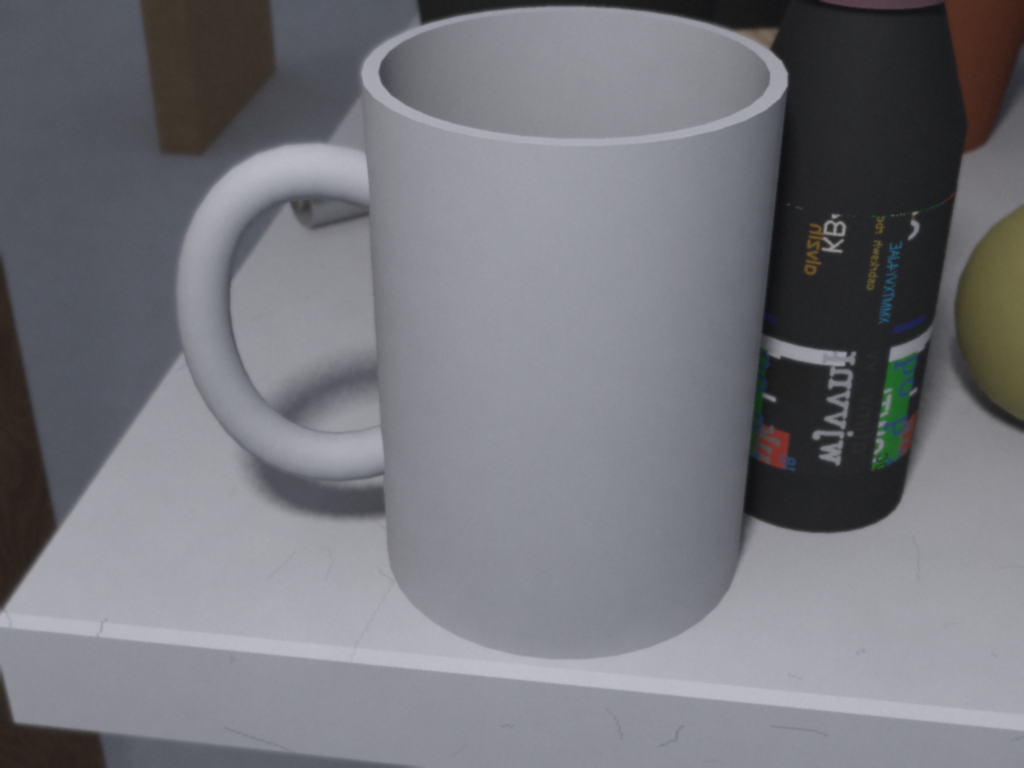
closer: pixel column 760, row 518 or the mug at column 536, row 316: mug at column 536, row 316
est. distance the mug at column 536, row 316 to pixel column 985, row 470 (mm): 142
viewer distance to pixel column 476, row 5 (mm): 336
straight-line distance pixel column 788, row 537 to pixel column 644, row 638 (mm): 49
